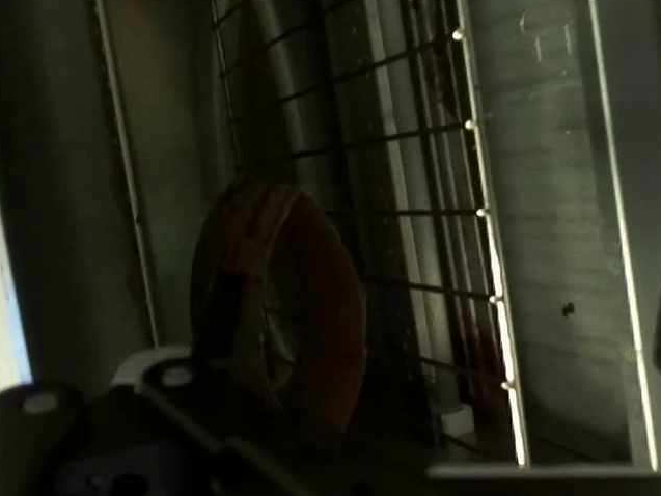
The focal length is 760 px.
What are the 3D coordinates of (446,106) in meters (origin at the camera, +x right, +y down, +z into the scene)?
(0.047, -0.058, 0.309)

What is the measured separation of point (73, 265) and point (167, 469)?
0.070 m

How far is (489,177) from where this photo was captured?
306 mm

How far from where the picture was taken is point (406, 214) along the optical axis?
33.7 centimetres

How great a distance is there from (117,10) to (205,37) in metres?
0.049

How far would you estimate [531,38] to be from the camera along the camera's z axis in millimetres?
272

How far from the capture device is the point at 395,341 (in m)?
0.355

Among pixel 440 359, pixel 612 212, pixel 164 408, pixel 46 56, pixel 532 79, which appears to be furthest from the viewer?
pixel 440 359

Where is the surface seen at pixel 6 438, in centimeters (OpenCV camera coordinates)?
(-4.2, 2.5, 10.0)

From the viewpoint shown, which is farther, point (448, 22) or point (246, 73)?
point (246, 73)

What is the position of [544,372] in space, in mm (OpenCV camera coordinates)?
(84, 48, 304)

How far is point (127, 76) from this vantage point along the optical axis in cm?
38.2

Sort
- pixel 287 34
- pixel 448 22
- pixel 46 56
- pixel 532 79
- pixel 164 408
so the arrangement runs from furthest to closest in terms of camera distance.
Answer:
pixel 287 34, pixel 448 22, pixel 532 79, pixel 46 56, pixel 164 408

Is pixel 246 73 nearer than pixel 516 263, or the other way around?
pixel 516 263

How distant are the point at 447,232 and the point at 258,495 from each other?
0.771ft

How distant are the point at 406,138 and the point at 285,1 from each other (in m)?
0.107

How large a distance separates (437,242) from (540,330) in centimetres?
5.5

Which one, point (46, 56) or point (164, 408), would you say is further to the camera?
point (46, 56)

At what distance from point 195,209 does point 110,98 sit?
0.234 m

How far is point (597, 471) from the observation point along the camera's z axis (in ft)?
0.326

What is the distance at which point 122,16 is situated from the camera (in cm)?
37.7

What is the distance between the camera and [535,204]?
0.945 feet

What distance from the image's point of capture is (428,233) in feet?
1.075
